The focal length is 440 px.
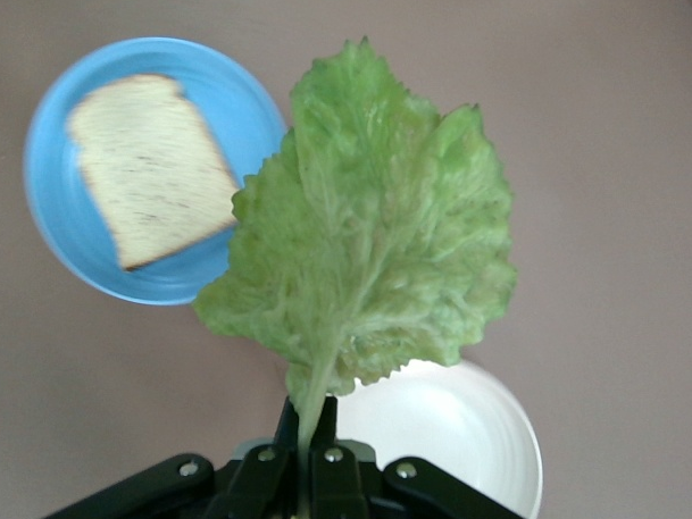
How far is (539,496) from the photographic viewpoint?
1.110 ft

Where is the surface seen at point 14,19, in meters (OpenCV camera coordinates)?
(-0.259, -0.187, 0.340)

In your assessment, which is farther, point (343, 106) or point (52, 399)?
point (52, 399)

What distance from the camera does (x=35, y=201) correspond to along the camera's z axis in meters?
0.32

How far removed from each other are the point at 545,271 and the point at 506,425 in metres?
0.13

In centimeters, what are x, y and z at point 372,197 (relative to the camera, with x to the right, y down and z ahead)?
(0.8, -2.0, 14.2)

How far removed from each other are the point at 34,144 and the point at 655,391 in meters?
0.52

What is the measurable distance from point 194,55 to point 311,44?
89 mm

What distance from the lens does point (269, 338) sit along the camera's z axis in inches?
6.04

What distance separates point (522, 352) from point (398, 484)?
0.933ft

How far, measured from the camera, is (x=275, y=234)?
5.95 inches

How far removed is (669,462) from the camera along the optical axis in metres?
0.36

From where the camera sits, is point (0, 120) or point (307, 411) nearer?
point (307, 411)

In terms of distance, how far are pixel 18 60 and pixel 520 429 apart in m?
0.49

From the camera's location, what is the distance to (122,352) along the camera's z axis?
13.97 inches

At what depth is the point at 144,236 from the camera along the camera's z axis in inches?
12.90

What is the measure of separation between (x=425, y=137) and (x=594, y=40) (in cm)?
30.1

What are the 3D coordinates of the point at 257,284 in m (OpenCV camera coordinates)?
(-0.031, 0.009, 0.155)

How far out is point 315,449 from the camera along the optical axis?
4.81 inches

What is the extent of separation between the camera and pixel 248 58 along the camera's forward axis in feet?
1.13
